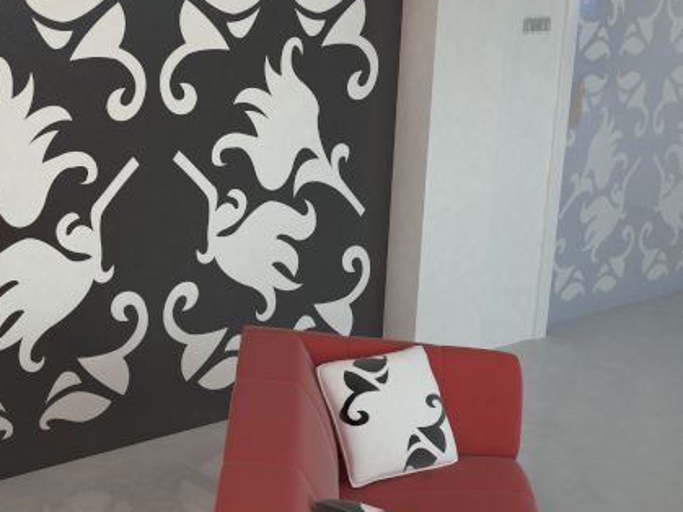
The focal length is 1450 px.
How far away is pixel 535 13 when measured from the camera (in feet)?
21.2

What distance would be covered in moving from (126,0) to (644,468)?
2599 millimetres

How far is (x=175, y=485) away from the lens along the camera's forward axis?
5216mm

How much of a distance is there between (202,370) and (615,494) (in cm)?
167

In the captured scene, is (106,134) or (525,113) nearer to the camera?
(106,134)

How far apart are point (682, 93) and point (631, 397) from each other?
1.92m

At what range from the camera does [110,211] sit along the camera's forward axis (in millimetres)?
5234

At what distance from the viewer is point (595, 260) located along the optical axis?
734 cm

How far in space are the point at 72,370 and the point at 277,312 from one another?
3.13ft

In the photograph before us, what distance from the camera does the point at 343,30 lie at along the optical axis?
5.75 m

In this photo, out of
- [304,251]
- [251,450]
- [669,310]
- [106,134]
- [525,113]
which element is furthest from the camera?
[669,310]

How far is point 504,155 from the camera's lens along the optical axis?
21.5 ft

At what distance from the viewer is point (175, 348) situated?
219 inches

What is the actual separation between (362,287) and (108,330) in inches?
49.5

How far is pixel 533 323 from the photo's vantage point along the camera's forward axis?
6.99 metres

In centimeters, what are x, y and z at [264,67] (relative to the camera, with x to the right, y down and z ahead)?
(-29, -70, 554)

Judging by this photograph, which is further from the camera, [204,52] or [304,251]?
[304,251]

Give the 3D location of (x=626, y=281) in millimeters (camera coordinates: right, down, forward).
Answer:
(1495, 133, 7559)

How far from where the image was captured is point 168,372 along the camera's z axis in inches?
220

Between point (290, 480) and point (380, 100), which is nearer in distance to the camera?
point (290, 480)

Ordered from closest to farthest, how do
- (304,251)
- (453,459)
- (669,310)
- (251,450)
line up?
(251,450) < (453,459) < (304,251) < (669,310)

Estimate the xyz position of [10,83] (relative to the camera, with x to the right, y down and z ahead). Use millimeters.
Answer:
(-1087, -560, 4865)

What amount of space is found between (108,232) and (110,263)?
0.12 metres
